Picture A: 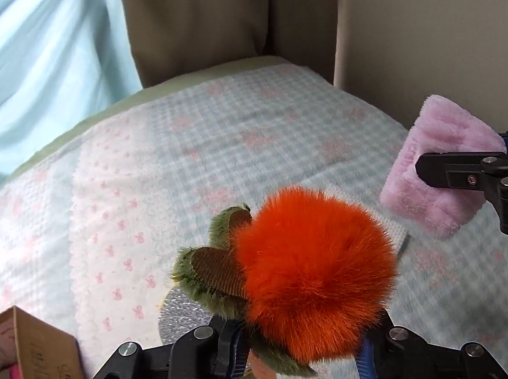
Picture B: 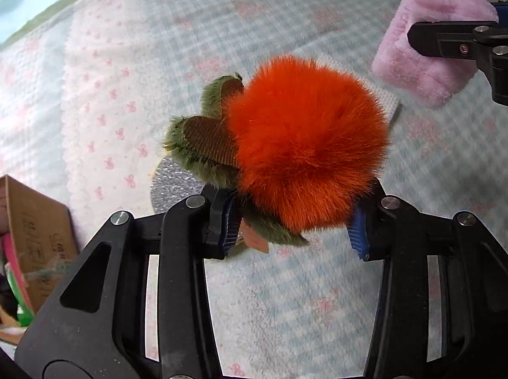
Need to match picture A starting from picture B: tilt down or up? up
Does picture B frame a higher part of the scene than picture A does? no
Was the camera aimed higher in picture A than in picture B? yes
